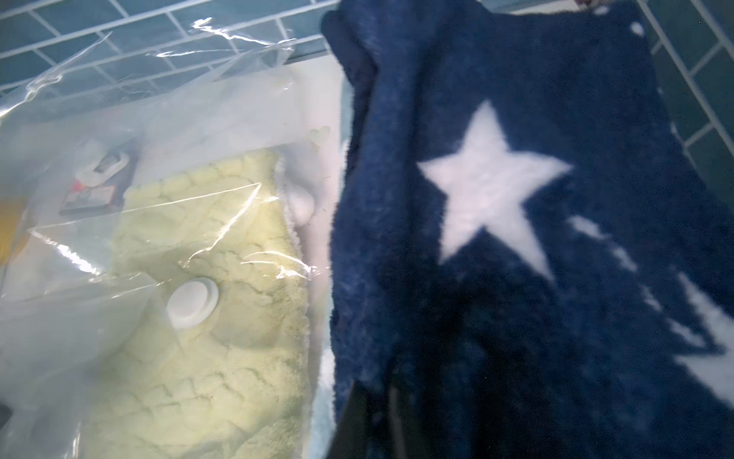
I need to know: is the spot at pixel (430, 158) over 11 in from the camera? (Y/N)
N
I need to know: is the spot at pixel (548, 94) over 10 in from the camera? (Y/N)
N
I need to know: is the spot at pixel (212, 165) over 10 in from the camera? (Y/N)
Y
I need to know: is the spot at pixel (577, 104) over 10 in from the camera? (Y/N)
N
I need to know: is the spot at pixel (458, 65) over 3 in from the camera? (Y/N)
Y
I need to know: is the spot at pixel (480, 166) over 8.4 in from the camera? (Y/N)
N
